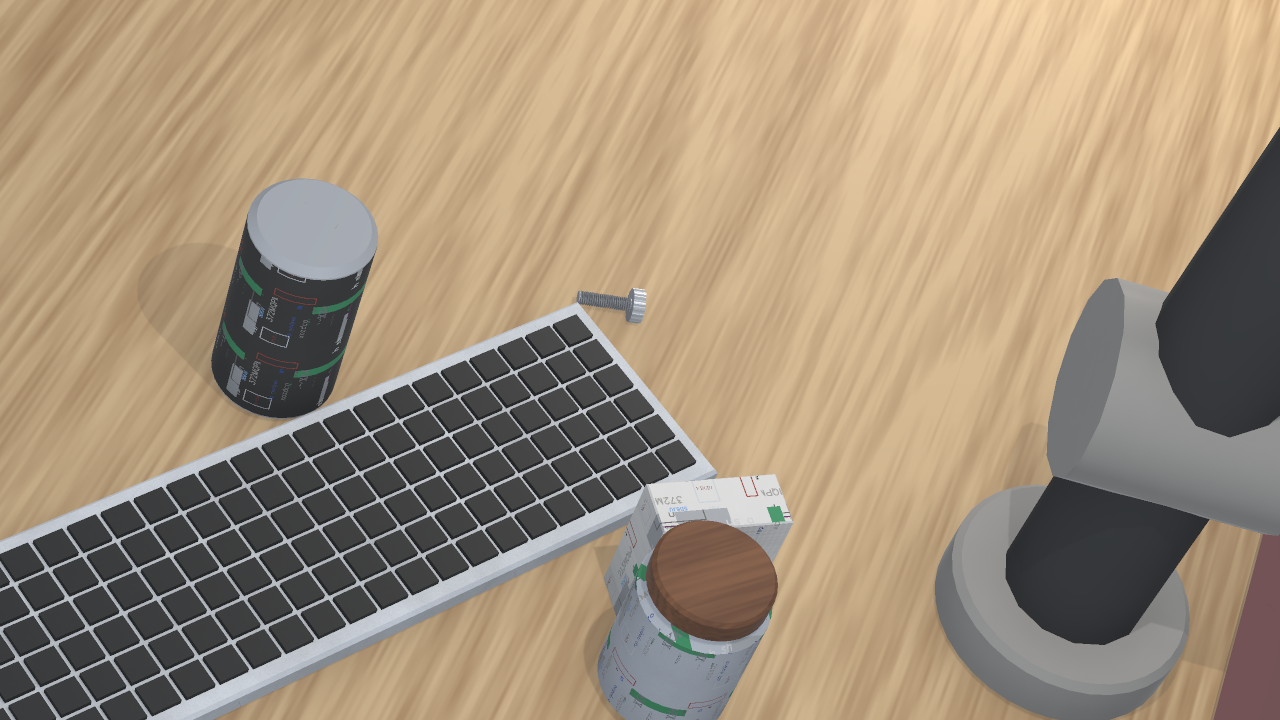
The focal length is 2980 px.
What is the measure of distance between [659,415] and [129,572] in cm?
31.1

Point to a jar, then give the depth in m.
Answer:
(688,624), 1.424 m

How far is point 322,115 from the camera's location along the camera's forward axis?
1702 millimetres

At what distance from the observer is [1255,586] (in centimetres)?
288.9

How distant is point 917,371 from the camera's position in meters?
1.701

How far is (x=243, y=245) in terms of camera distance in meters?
1.485

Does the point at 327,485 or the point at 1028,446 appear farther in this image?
the point at 1028,446

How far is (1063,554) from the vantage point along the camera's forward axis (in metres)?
1.524

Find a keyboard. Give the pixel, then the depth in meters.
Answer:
(332, 529), 1.500 meters

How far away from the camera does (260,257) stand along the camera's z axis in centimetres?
147.0

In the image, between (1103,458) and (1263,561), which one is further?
(1263,561)

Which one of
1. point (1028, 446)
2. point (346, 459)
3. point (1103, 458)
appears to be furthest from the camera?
point (1028, 446)

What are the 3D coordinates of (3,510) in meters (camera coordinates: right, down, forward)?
(-0.315, 0.074, 1.475)

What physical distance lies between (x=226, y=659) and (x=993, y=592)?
40.7 centimetres

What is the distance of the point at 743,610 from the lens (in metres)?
1.430

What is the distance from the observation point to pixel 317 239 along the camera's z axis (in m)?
1.478

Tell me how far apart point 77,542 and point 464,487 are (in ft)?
0.667

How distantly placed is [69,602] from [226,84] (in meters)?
0.380

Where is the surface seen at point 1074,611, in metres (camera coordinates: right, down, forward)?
(0.225, 0.130, 1.543)
